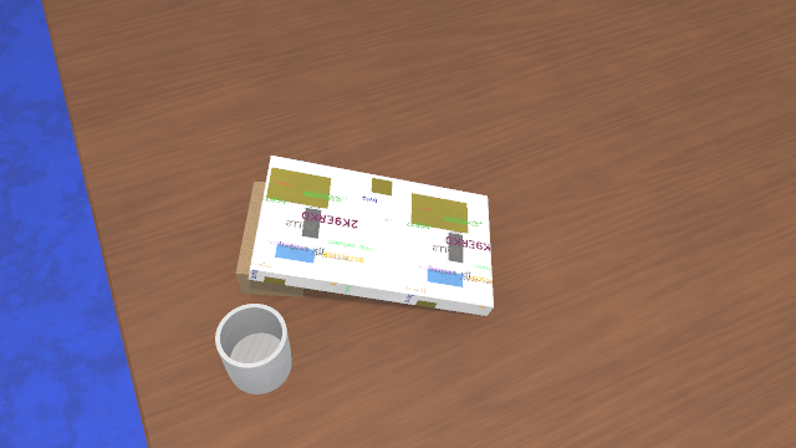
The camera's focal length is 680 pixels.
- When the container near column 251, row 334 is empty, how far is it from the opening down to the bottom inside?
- 2.9 cm
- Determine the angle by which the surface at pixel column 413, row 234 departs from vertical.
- 78 deg
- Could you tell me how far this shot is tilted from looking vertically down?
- 35 deg
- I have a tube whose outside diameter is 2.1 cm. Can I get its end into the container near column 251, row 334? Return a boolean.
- true
